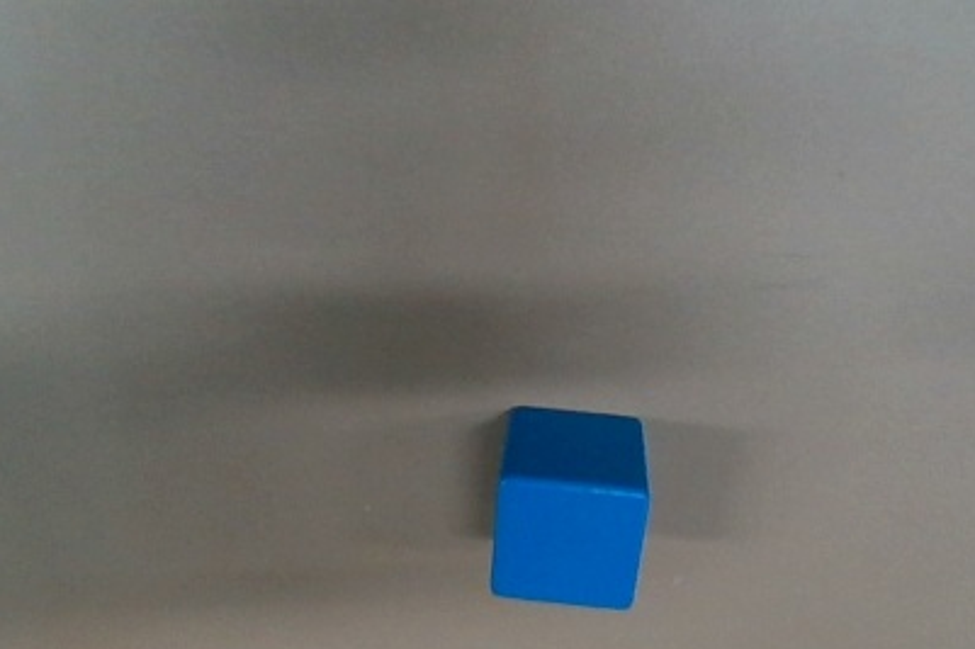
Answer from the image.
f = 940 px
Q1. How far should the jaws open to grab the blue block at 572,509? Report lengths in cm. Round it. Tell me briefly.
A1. 5 cm, roughly.

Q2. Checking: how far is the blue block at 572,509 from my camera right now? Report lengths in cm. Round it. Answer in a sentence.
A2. I'd say 31 cm.

